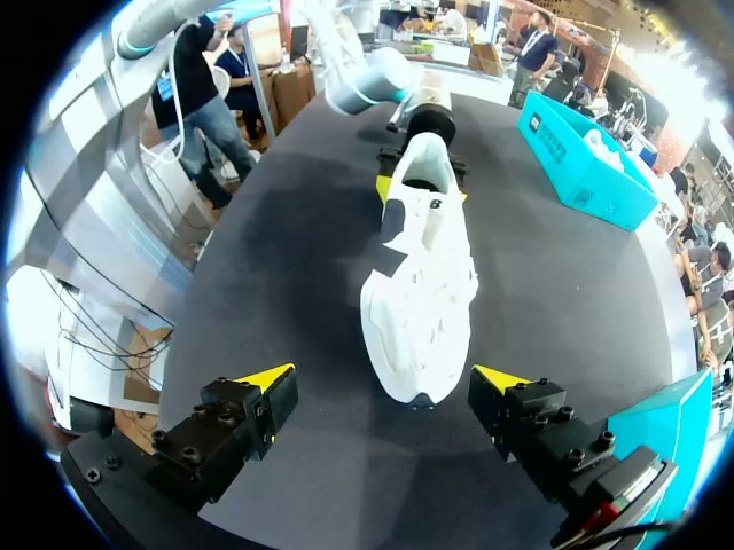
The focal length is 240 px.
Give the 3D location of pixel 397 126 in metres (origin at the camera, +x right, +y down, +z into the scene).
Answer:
(0.024, -0.267, 0.352)

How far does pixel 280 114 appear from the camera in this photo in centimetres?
155.6

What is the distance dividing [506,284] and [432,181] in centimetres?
17.0

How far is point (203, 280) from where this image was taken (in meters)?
0.288

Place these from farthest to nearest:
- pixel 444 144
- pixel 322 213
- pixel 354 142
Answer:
pixel 354 142 > pixel 322 213 > pixel 444 144

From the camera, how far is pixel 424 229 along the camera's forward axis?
0.721 feet

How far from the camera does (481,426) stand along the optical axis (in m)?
0.213

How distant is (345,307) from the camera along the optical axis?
0.276 metres

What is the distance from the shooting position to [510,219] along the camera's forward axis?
35.0 cm

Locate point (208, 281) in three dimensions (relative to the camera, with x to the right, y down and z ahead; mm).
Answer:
(-257, -1, 287)

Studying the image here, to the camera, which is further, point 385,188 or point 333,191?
point 333,191

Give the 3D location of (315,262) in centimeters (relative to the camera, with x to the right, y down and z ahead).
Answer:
(-8.7, -2.5, 30.3)

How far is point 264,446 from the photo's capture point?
6.9cm

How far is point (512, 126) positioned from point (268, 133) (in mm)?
1485

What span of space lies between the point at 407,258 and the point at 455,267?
4.3 cm

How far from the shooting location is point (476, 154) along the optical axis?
439 millimetres

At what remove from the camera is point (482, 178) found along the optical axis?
397 millimetres

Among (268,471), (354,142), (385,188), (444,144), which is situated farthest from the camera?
(354,142)

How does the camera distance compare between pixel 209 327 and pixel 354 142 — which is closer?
pixel 209 327

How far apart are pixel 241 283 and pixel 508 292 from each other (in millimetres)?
358

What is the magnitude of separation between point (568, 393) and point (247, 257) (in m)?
0.482

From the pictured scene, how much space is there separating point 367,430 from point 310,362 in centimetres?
9.5

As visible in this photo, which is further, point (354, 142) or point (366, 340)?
point (354, 142)
